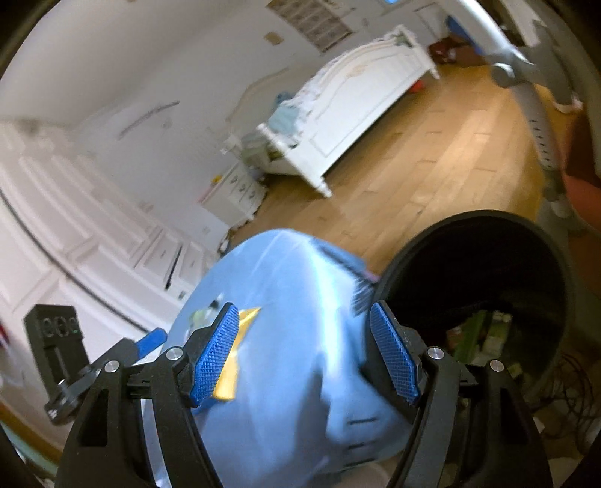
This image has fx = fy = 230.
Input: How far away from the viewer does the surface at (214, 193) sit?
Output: About 251.3 centimetres.
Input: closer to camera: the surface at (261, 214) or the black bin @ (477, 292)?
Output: Closer: the black bin @ (477, 292)
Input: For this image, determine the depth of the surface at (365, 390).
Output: 16.9 centimetres or so.
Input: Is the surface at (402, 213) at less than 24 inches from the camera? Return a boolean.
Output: False
